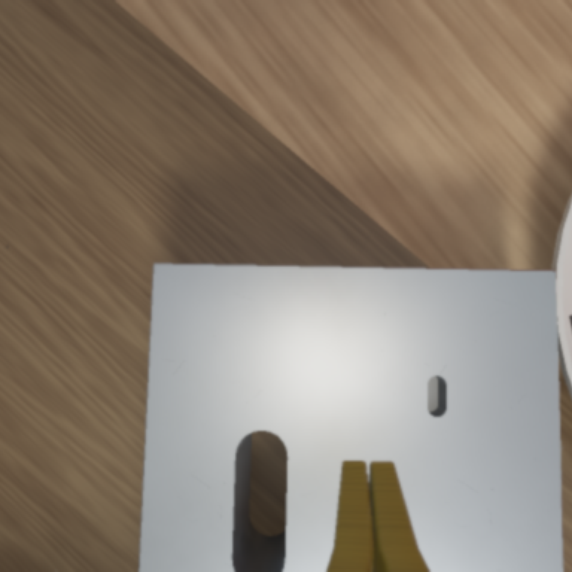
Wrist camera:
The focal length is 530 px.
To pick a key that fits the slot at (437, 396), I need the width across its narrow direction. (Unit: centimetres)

0.6

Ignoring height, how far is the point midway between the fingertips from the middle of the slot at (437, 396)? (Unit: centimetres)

2.8

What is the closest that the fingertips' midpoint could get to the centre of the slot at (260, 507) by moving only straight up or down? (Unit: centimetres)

3.1

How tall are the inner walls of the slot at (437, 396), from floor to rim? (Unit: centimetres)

1.1

